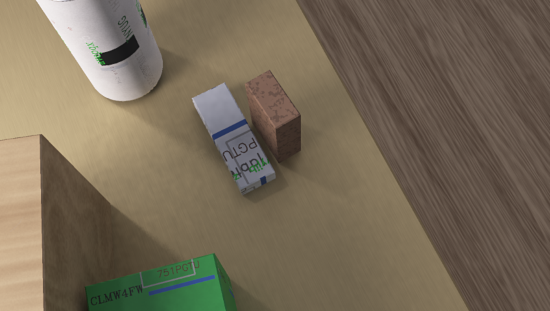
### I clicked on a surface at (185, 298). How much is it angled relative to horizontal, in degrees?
0 degrees

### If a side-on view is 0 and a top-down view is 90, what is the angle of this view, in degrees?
70 degrees

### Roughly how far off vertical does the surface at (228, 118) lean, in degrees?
90 degrees

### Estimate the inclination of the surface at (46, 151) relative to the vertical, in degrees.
0 degrees

